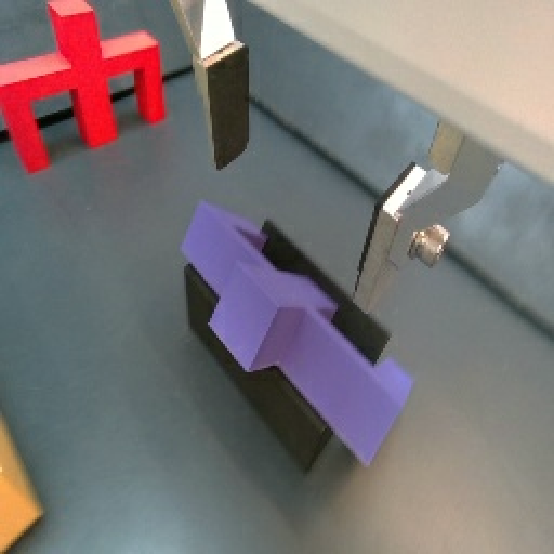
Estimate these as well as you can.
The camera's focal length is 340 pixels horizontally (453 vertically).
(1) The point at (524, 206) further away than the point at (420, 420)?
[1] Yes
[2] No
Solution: 1
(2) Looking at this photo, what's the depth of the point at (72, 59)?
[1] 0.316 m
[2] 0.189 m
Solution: 1
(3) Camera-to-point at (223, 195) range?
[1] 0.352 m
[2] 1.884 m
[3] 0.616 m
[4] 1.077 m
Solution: 1
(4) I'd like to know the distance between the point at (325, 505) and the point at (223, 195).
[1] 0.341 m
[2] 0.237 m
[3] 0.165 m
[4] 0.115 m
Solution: 2
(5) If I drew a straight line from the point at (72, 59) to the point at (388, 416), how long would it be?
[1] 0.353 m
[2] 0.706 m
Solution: 1
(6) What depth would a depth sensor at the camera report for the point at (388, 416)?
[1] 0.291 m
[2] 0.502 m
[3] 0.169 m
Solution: 3
